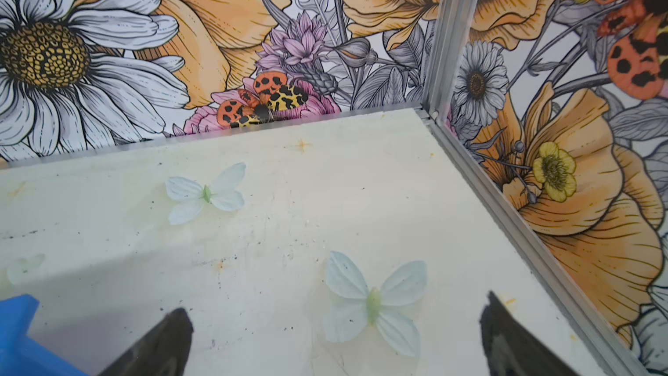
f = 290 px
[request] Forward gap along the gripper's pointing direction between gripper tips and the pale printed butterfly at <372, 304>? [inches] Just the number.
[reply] 5
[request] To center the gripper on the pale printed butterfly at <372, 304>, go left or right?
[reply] right
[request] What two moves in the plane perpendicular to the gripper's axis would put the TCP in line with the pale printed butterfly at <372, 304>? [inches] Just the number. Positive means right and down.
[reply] [1, 6]
